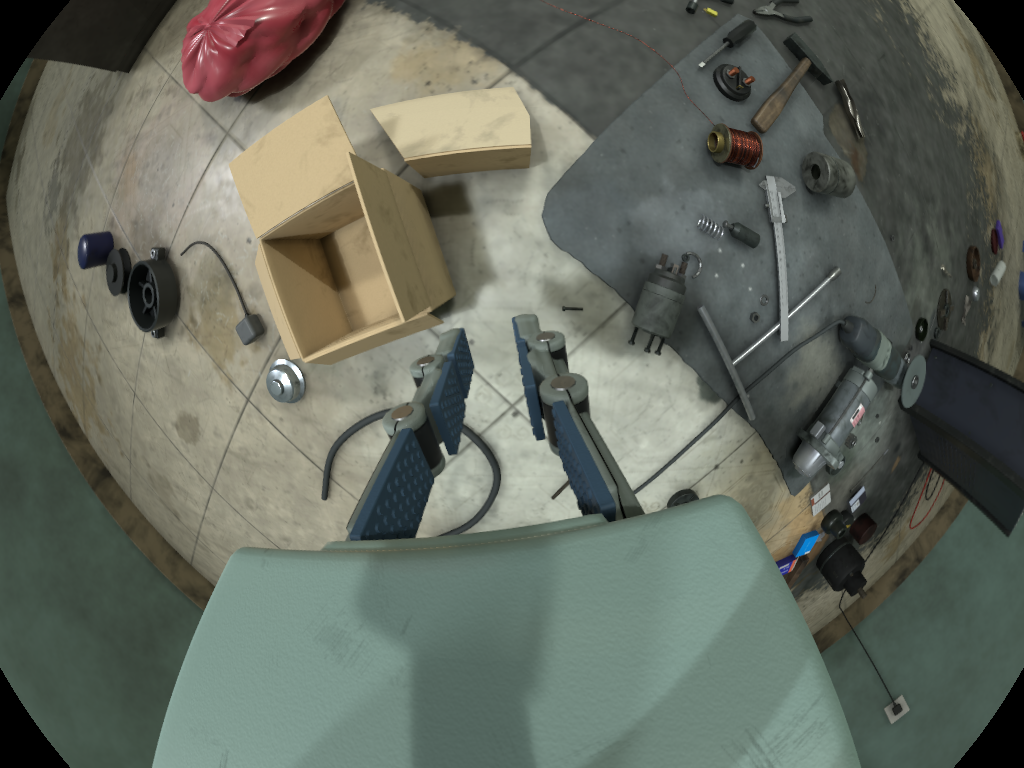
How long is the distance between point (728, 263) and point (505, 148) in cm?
30.0

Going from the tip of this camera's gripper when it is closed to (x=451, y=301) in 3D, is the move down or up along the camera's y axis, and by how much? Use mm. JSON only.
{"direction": "up", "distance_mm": 85}

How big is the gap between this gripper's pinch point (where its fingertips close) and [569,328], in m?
0.26

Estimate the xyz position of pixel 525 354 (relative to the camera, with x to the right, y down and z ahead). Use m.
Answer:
(0.005, -0.012, 0.139)

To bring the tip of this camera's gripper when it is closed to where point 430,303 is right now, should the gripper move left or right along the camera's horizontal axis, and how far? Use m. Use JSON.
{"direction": "left", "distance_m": 0.058}

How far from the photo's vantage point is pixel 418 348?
0.42 metres

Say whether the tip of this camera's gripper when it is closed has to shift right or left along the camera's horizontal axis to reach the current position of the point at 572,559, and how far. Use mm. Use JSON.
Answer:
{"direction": "right", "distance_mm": 18}

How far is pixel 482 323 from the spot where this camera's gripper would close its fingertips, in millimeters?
249

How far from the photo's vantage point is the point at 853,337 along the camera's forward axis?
0.35m

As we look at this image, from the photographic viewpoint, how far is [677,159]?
1.067ft

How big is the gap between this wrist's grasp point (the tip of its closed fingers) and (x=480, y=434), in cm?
30.6

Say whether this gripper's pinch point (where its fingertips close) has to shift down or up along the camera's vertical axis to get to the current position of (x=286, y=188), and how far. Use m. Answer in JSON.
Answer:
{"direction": "up", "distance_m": 0.164}

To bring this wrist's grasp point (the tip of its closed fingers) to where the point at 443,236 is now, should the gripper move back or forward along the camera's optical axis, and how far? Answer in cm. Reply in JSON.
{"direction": "forward", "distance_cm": 20.4}

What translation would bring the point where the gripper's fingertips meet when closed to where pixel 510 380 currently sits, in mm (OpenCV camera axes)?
(8, 8, 265)

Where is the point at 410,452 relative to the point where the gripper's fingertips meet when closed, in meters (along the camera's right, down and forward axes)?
(-0.022, 0.033, -0.064)

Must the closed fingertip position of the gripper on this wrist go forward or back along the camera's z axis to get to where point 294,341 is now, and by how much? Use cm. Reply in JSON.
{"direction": "forward", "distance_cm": 12.8}

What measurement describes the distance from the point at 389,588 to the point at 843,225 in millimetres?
653

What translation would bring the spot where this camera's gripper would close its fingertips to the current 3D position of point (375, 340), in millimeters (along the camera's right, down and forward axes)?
(-118, -29, 142)

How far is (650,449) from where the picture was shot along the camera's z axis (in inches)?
18.41

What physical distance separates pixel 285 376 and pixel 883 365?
0.92 meters
